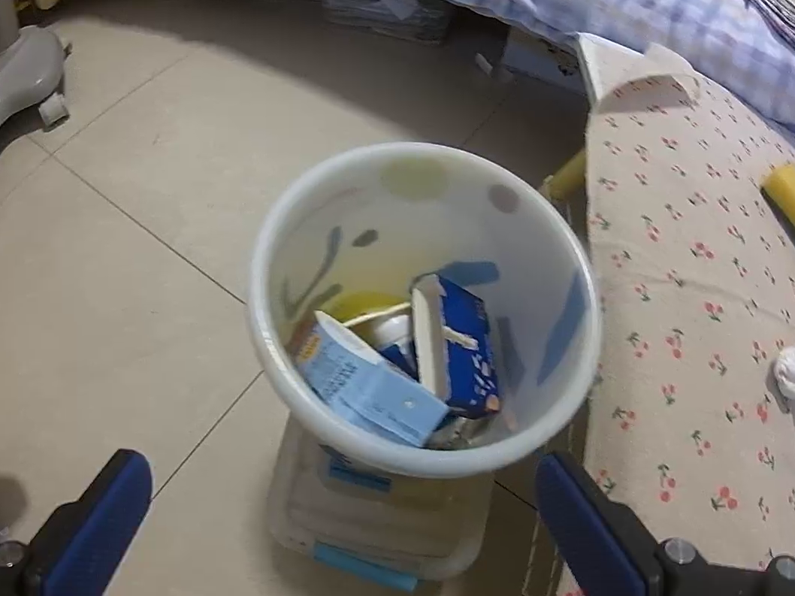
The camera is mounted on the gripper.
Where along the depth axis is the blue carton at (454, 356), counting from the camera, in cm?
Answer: 28.9 cm
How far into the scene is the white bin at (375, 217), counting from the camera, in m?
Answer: 0.307 m
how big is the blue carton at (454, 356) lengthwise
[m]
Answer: 0.097 m
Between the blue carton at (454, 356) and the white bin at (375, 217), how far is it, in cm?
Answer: 10.7 cm
